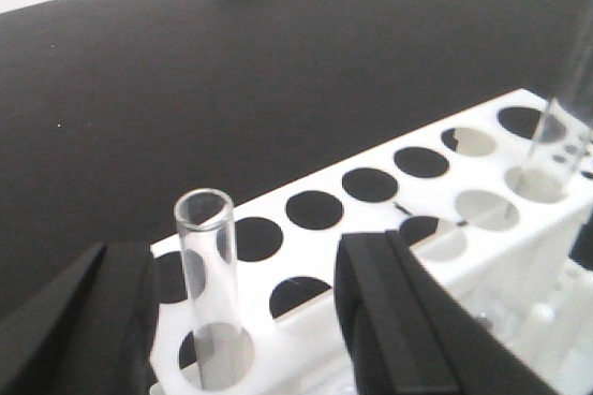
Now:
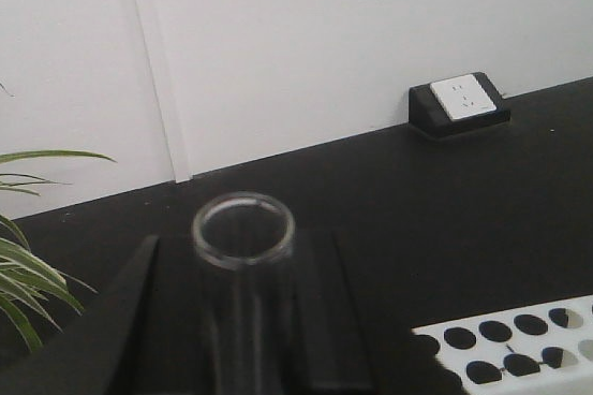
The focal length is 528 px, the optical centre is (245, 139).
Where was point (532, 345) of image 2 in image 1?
[433, 194]
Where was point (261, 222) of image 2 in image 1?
on the gripper
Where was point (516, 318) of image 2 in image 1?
[395, 155]
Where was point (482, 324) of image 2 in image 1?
[345, 177]
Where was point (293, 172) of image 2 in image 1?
[62, 24]
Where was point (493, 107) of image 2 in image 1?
out of view
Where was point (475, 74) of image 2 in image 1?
out of view
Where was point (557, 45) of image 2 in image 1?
out of view
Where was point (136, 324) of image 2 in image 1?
on the gripper
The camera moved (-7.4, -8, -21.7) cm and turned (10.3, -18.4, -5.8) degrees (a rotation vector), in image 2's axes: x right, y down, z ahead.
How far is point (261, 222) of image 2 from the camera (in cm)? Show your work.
Same point in image 1: it moves with the camera, so can't triangulate
Depth ≈ 9.6 cm
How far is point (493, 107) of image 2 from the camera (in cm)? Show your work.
Same point in image 1: out of view, so can't triangulate
Depth ≈ 91.9 cm
